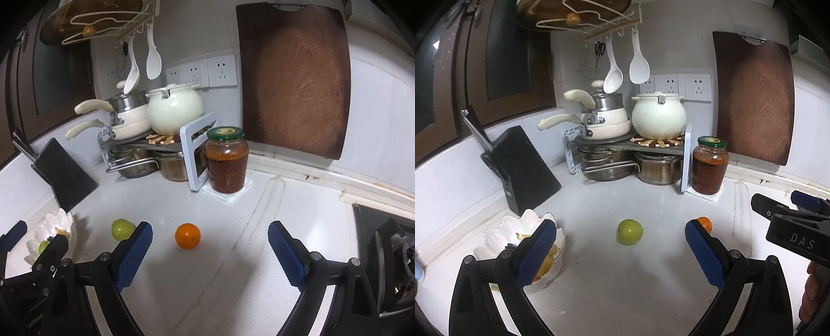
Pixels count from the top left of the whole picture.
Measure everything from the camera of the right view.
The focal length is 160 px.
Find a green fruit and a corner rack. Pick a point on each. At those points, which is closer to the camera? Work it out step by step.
Green fruit: pixel (630, 231), depth ≈ 26.7 cm
Corner rack: pixel (630, 144), depth ≈ 42.5 cm
Comparison: 26.7 < 42.5
Closer to the camera: green fruit
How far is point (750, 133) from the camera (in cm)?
34.2
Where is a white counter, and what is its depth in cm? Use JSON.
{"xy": [622, 284], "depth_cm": 20.9}
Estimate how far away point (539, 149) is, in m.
0.498
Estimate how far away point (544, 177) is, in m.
0.422
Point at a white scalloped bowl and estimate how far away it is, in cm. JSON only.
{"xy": [501, 241], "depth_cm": 24.4}
